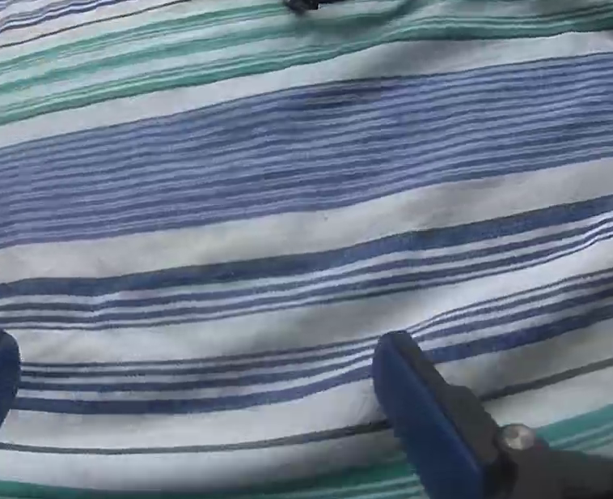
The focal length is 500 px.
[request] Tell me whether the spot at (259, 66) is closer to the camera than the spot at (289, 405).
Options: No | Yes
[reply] No
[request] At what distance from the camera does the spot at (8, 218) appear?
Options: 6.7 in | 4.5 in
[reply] 6.7 in
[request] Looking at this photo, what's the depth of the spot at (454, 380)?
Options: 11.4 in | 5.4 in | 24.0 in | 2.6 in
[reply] 5.4 in
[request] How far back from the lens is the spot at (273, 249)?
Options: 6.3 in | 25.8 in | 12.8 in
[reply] 6.3 in
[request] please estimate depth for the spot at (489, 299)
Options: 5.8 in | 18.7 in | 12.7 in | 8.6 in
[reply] 5.8 in
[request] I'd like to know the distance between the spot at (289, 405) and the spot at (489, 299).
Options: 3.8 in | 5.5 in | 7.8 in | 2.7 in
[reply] 2.7 in
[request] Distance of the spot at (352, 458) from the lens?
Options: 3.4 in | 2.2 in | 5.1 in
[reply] 5.1 in
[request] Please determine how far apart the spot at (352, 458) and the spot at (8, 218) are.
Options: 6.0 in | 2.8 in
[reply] 6.0 in
